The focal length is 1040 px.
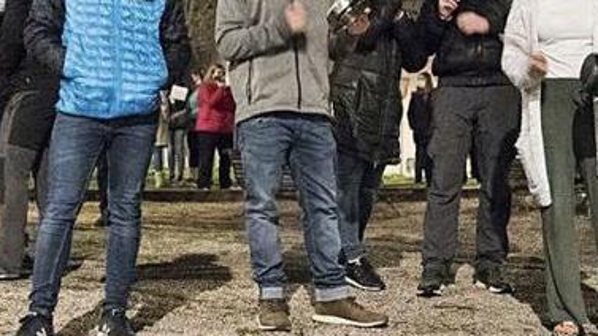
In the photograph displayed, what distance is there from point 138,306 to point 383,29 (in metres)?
2.17

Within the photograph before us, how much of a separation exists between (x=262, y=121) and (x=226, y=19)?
1.80 feet

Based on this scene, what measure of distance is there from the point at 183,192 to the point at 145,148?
9909 mm

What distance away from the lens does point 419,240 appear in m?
9.75

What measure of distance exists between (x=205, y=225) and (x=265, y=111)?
589 centimetres

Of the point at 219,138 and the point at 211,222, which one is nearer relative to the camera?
the point at 211,222

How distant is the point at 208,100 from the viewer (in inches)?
609

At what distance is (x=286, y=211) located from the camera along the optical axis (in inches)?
523

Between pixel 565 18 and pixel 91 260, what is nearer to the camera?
pixel 565 18

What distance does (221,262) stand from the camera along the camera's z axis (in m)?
7.62

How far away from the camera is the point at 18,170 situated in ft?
21.1

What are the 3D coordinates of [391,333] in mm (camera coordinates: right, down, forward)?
(424, 767, 4970)

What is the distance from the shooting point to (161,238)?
9.23 meters

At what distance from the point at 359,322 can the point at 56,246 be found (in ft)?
4.99

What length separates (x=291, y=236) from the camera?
990 cm

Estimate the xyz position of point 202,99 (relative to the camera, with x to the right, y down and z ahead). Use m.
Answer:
(-1.45, -1.03, 15.53)

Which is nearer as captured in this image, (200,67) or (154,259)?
(154,259)

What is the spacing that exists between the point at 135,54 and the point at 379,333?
1719 millimetres

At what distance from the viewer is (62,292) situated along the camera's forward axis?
5.89 metres

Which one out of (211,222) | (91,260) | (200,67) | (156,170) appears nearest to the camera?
(91,260)

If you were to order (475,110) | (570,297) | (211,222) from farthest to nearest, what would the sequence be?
(211,222) > (475,110) > (570,297)

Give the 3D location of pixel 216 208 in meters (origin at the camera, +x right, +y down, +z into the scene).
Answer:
(-1.06, 0.51, 13.41)

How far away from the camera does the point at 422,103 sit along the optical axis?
714 inches
